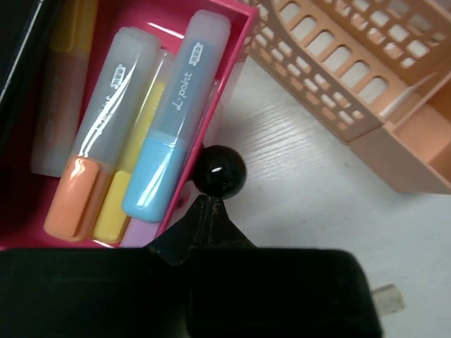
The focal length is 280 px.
Query: will need to grip the highlighter at (171, 135), how wide is it
Result: A gripper closing on the highlighter at (171, 135) needs an opening of about 21 mm.
Query: What would the highlighter at (171, 135) measure tip to tip?
Result: Physically, the highlighter at (171, 135) is about 102 mm in length.
Query: Give the depth of the highlighter at (171, 135) relative to the camera.
Result: The camera is separated from the highlighter at (171, 135) by 126 mm.
